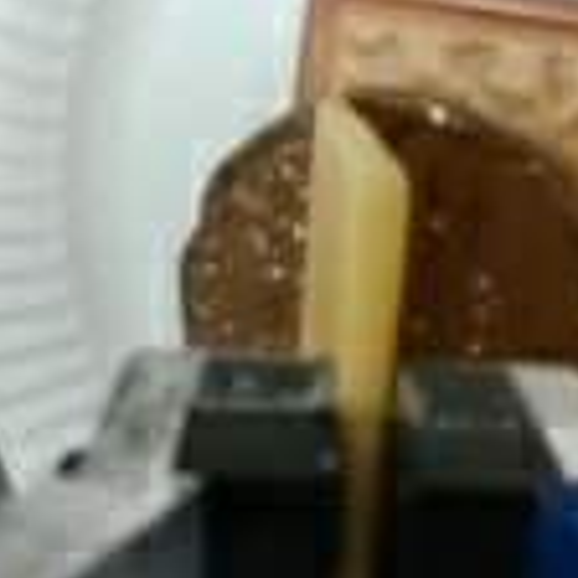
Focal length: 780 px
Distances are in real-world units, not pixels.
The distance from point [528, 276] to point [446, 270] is 12 millimetres.
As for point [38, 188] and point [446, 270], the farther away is point [38, 188].
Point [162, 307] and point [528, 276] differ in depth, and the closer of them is point [528, 276].
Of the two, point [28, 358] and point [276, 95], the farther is point [28, 358].
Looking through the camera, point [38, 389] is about 172 millimetres away.
